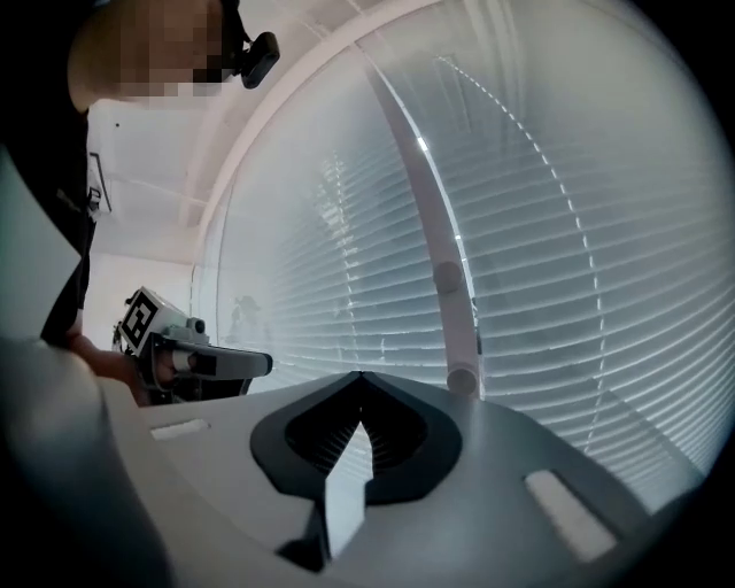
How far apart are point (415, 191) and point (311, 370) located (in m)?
0.40

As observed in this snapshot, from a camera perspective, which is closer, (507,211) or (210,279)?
(507,211)

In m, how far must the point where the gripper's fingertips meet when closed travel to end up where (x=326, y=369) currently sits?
0.26

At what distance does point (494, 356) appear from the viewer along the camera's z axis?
163 mm

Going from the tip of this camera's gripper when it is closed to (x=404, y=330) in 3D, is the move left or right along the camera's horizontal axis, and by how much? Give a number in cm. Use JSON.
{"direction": "right", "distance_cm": 6.3}

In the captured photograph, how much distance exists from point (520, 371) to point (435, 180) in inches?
10.76

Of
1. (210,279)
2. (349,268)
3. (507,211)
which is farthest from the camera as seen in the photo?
(210,279)

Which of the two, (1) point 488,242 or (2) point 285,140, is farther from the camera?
(2) point 285,140

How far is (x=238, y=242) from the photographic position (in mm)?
711

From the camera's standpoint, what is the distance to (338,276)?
13.09 inches

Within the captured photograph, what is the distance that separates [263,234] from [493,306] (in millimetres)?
665

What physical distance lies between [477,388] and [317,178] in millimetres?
539

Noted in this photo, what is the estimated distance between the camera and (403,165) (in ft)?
0.86

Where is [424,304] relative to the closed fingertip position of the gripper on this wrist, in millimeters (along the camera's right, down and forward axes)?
(87, -33, 124)

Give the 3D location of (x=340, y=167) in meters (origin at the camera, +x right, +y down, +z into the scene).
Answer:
(-0.060, -0.291, 0.359)

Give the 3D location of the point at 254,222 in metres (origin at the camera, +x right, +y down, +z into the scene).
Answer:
(-0.459, -0.279, 0.618)

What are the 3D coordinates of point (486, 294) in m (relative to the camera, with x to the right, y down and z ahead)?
(0.140, 0.005, 0.179)

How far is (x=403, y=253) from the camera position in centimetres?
25.5

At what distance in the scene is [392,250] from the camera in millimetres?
267

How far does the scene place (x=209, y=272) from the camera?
109.4cm

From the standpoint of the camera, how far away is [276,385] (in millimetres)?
427

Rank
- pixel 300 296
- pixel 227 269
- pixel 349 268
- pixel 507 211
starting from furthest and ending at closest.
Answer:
pixel 227 269 > pixel 300 296 > pixel 349 268 > pixel 507 211

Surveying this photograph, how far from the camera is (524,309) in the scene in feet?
0.51

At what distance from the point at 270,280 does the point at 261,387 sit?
354mm

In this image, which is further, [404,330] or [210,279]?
[210,279]

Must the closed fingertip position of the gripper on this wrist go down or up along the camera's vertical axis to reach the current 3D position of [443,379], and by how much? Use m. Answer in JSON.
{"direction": "down", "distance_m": 0.065}

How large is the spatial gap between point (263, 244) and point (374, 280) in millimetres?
467
